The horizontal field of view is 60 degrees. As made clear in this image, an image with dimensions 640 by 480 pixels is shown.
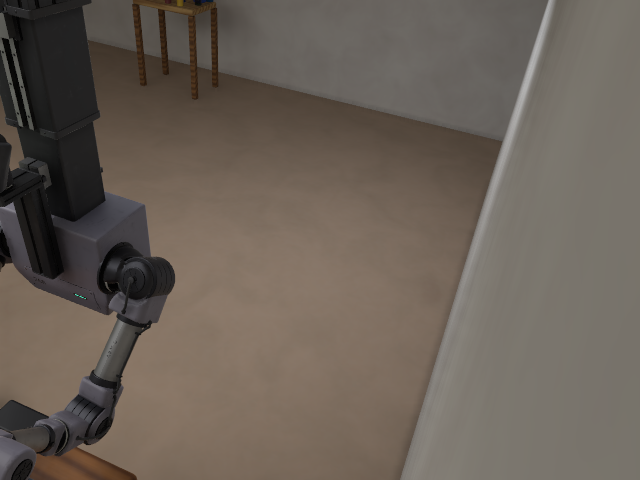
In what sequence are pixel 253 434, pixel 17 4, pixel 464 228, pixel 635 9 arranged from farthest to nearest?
1. pixel 464 228
2. pixel 253 434
3. pixel 17 4
4. pixel 635 9

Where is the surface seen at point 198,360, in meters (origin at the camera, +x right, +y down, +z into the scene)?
(-0.575, 0.570, 2.597)

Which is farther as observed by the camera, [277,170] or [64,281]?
[277,170]

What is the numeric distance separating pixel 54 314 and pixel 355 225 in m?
1.858

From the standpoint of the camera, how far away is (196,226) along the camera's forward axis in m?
3.456

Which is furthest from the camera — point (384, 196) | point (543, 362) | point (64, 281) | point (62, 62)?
point (384, 196)

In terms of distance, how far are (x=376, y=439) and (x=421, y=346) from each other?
62.1cm

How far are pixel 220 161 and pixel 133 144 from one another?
707 millimetres

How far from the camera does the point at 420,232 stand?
3.638 metres

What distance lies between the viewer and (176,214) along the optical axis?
3.540 m

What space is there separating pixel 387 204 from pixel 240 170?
1.116 metres

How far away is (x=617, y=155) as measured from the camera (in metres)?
0.148

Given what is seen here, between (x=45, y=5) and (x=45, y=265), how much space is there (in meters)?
0.556

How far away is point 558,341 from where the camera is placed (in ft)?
0.489

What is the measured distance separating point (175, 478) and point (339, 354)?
95.0cm

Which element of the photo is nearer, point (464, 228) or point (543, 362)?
point (543, 362)

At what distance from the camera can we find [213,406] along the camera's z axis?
2400 millimetres

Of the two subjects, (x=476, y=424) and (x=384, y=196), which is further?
(x=384, y=196)

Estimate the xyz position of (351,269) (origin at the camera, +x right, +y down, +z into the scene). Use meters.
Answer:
(0.187, 0.175, 3.256)

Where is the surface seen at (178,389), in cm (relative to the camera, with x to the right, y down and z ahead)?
(-63.3, 66.9, 245.4)

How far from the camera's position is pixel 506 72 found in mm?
4612

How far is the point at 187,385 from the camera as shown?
247.6 centimetres

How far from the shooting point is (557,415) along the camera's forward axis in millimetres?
126
